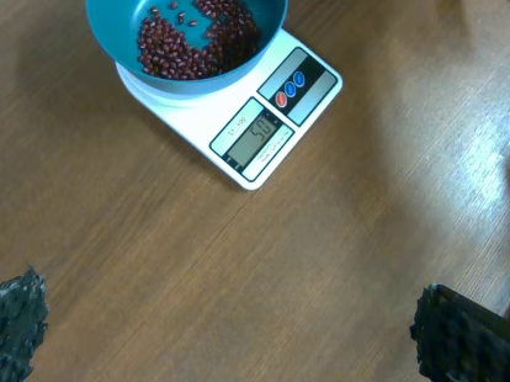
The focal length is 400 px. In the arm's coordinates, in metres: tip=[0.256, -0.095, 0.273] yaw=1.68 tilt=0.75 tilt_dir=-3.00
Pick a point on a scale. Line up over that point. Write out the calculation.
Scale: at (245, 122)
Going straight down, the gripper lands at: (244, 286)
Error right in the picture ≈ 0.001 m
Error up in the picture ≈ 0.154 m
Picture right, in the arm's axes = (cos(yaw), sin(yaw)) = (cos(1.68), sin(1.68)) = (-0.109, 0.994)
Picture up, in the arm's axes = (-sin(yaw), cos(yaw)) = (-0.994, -0.109)
Move = error right × picture right + error up × picture up = 0.001 × (-0.109, 0.994) + 0.154 × (-0.994, -0.109) = (-0.153, -0.016) m
New position = tip + move = (0.256, -0.095) + (-0.153, -0.016) = (0.103, -0.111) m
Length of the move = √((-0.153)² + (-0.016)²) = 0.154 m
Lined up already (within 0.02 m)? 0.154 ≥ 0.02, so no
